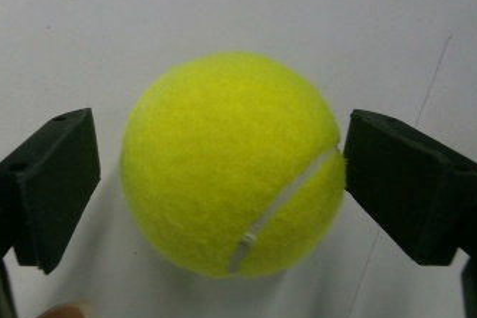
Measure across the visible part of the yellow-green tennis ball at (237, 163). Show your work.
True span ≈ 5.4 cm
Opposite edges: (123, 186), (337, 145)
Span in the image = sqrt((337 - 123)^2 + (186 - 145)^2) = 218 px
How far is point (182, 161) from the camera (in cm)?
6.8
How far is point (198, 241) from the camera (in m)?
0.071
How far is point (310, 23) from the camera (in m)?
0.169
